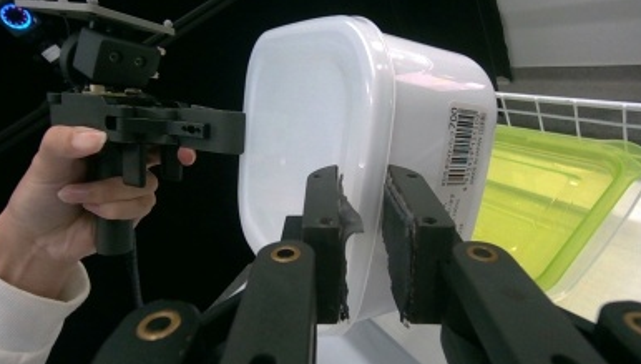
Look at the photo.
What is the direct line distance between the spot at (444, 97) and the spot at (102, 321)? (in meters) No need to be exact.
1.4

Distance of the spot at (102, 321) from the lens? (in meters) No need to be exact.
1.2

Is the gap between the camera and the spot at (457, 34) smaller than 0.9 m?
No

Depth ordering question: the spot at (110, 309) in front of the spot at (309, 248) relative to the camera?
No

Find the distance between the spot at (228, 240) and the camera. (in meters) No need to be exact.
1.4

